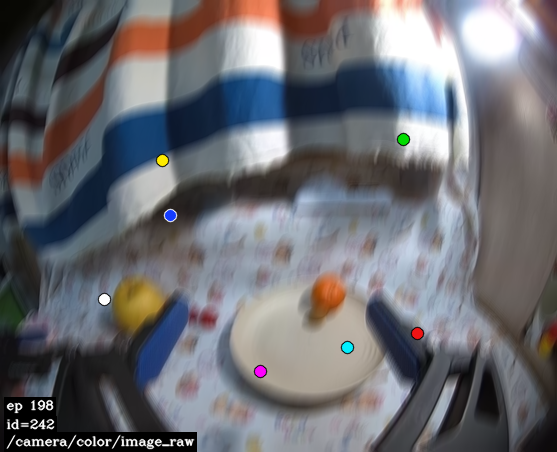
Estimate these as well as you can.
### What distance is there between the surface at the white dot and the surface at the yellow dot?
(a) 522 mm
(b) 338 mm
b

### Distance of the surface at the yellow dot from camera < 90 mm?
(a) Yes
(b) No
b

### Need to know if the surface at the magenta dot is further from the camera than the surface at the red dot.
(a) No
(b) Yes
b

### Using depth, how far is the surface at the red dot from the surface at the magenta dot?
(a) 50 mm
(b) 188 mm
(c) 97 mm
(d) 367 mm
b

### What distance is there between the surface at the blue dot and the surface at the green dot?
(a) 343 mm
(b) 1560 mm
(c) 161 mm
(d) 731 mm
a

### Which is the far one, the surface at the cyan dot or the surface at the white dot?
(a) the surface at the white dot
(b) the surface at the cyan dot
a

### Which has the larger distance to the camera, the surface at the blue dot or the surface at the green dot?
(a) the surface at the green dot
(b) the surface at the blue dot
b

